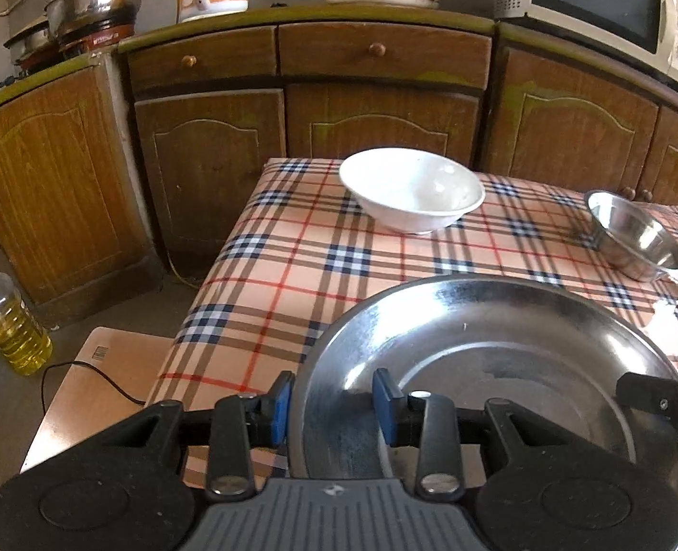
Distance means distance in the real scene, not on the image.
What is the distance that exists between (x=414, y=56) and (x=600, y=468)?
2.036 ft

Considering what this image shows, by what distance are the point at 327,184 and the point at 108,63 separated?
62.3 centimetres

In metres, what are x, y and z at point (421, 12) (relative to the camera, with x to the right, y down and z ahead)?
(0.140, -0.454, 0.480)

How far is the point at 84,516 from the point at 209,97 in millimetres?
744

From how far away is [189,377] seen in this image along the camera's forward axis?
0.218m

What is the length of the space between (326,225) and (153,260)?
73.5cm

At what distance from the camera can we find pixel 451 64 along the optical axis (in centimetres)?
50.9

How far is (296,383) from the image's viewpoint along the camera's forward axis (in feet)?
0.452

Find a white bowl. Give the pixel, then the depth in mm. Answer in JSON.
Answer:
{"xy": [410, 192], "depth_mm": 402}

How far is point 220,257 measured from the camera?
1.108ft

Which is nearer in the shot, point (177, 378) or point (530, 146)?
point (177, 378)

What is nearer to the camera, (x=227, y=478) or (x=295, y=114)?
(x=227, y=478)

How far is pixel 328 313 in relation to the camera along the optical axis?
277mm

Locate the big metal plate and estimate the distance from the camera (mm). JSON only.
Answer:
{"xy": [505, 353], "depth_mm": 189}

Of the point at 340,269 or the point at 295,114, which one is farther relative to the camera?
the point at 295,114

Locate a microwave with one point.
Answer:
[611,14]

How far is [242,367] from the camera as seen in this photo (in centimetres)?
22.9

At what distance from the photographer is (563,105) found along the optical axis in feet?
1.694

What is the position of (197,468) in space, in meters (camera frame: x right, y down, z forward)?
(-0.080, 0.108, 0.169)

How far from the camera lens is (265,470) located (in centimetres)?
17.8
